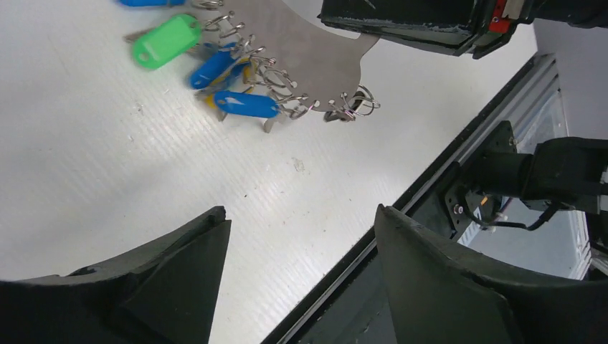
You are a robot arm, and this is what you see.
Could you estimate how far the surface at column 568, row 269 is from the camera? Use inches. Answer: 28.0 in, roughly.
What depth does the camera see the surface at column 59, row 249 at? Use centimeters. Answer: The camera is 19.8 cm from the surface at column 59, row 249.
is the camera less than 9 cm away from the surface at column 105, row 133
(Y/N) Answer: N
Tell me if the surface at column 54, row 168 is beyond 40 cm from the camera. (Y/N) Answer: N
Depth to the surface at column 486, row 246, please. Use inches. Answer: 19.5 in, roughly.
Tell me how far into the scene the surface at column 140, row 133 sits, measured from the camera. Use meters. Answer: Somewhere near 0.216 m.
